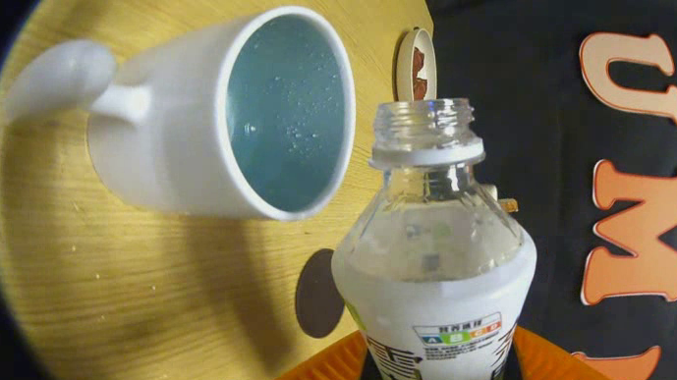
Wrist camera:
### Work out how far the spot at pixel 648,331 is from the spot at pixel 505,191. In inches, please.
21.1in

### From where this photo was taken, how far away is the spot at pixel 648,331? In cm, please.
40.0cm

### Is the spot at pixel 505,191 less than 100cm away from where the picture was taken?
Yes

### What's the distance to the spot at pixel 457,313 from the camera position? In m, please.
0.073m

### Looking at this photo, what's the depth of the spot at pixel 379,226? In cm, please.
9.1cm

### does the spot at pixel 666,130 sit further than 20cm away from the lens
Yes

